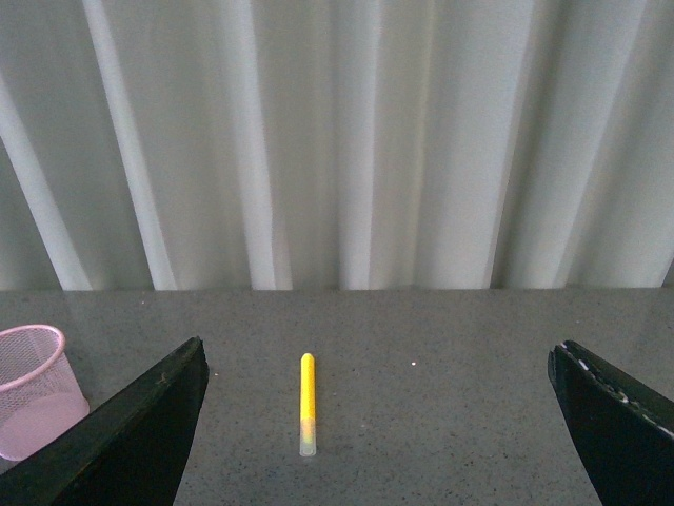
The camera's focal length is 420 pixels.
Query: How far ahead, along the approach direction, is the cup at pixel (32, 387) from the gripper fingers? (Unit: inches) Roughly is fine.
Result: Roughly 7 inches ahead of the tips.
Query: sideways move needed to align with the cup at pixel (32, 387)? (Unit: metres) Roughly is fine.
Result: 0.27 metres left to line up with the cup at pixel (32, 387).
